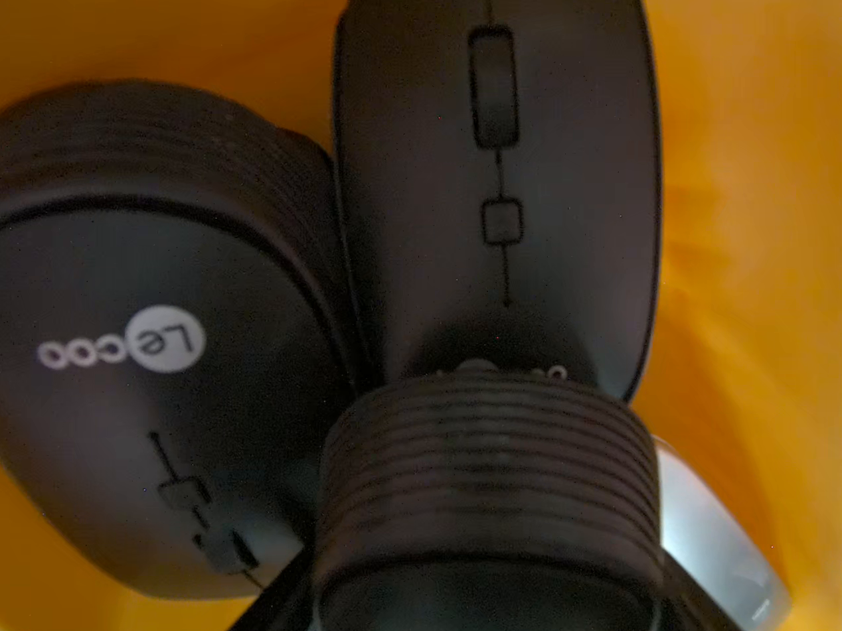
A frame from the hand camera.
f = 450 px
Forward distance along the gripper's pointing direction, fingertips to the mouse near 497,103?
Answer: 1.9 cm along the approach axis.
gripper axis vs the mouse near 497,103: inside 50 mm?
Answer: no
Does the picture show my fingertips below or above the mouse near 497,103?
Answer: In the picture, the fingertips are below the mouse near 497,103.
